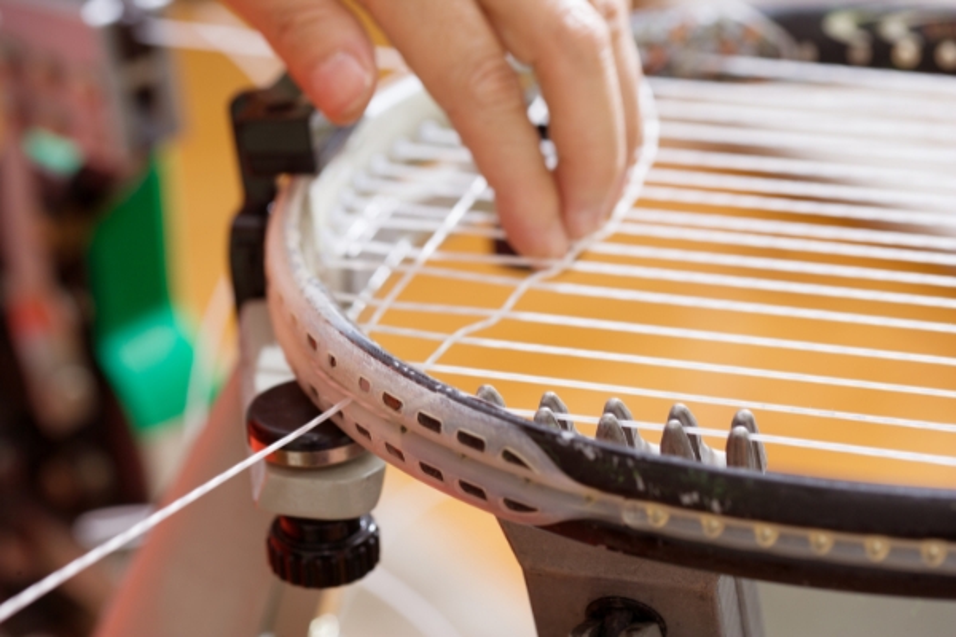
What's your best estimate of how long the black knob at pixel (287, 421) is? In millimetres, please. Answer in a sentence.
The span of the black knob at pixel (287, 421) along its longest direction is 30 millimetres.
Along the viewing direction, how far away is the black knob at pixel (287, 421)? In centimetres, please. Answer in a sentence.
From where the picture was taken, the black knob at pixel (287, 421) is about 44.2 centimetres away.
